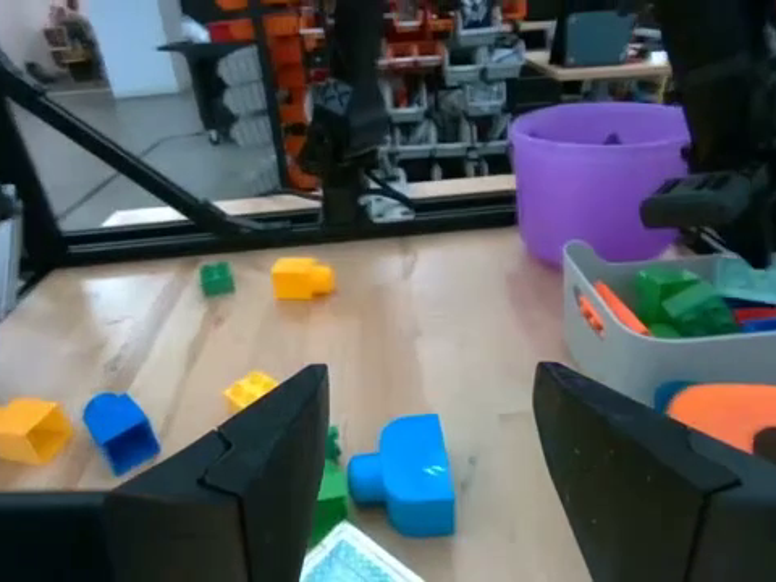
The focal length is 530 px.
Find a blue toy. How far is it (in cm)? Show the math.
Position in the image: (400, 476)
Edge pixels: (393, 421), (407, 535)
Span in the image = √((407 − 393)² + (535 − 421)²) = 115 px
Real span ≈ 6.4 cm
Depth = focal length × real span ÷ span in the image = 530 × 6.4 ÷ 115 = 29.5 cm
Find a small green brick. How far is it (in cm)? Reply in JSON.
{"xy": [217, 274], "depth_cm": 53.9}
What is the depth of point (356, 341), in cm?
45.0
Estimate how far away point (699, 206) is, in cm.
30.6
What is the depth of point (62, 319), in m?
0.525
